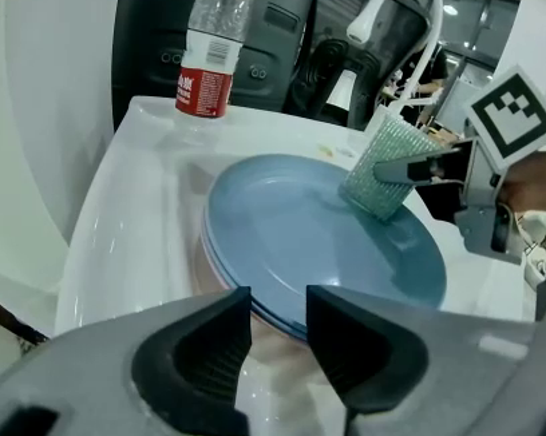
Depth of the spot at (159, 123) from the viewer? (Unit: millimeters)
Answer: 221
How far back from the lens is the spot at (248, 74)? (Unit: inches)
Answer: 18.2
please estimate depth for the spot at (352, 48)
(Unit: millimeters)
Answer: 620
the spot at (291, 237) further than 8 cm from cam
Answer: Yes
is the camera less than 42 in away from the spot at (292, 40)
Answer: Yes
